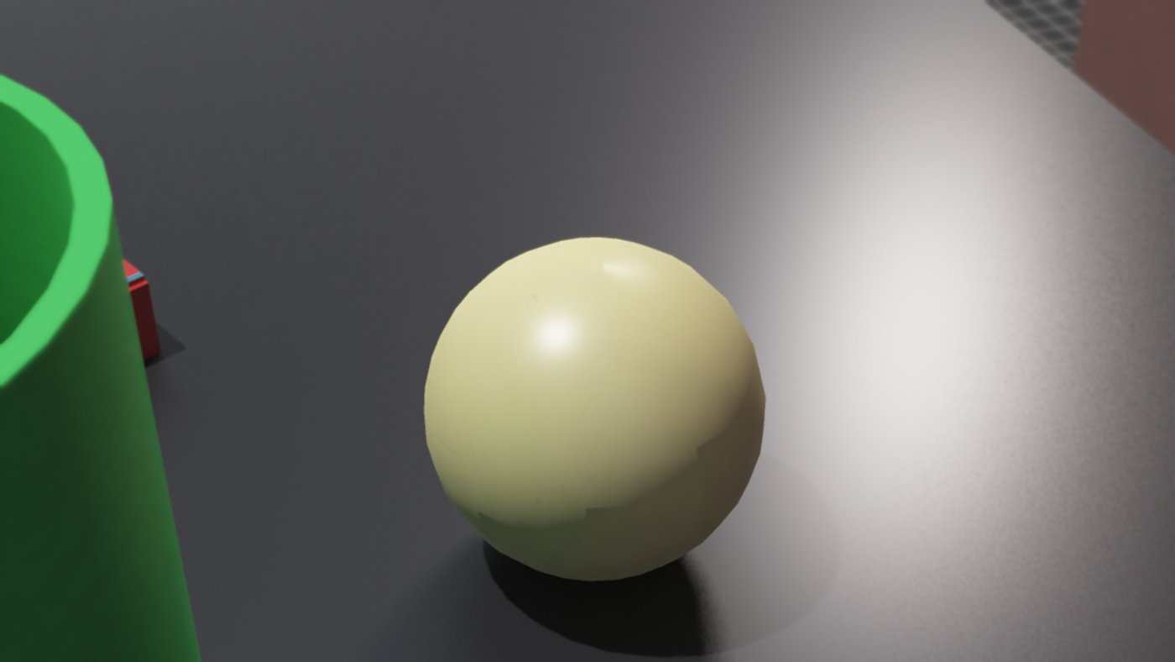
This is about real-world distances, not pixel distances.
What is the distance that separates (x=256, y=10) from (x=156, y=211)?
0.087 metres

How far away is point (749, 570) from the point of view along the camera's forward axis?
0.245 metres

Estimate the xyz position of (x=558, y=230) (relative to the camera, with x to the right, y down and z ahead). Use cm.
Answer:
(-0.5, -1.8, 31.8)

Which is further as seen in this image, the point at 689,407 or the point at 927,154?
the point at 927,154

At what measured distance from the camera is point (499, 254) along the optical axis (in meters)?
0.311

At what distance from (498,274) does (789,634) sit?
0.205ft

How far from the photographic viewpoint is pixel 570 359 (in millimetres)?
215

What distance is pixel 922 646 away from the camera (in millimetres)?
232

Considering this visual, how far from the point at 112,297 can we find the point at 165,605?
0.033 m

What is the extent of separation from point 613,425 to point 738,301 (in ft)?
0.294

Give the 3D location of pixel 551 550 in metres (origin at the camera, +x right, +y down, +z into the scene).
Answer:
(-0.005, 0.028, 0.223)

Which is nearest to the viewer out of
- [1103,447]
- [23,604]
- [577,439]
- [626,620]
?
[23,604]

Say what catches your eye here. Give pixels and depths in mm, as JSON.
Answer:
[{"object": "ball", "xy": [594, 409], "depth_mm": 214}]

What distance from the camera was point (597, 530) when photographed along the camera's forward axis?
219mm

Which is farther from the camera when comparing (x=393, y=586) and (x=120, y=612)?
(x=393, y=586)

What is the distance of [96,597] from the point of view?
0.144m

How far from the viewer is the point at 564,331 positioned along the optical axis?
0.217 metres

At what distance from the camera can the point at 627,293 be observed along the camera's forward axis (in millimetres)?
220
